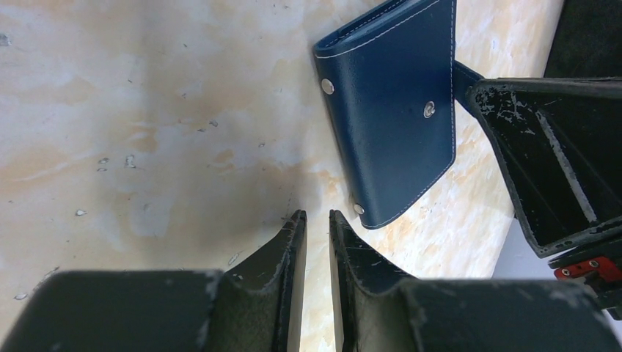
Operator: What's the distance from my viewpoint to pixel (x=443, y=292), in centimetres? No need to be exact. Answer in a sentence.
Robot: Pixel (x=443, y=292) lies at roughly 3 centimetres from the camera.
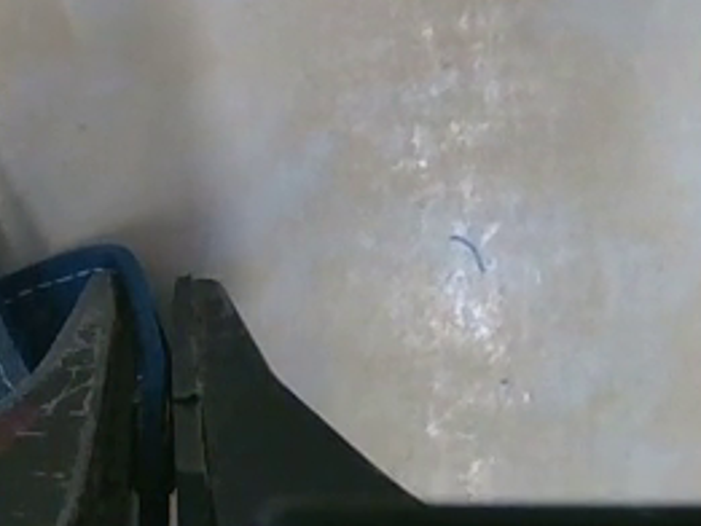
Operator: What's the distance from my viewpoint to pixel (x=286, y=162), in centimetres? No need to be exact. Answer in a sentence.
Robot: Pixel (x=286, y=162) lies at roughly 15 centimetres from the camera.
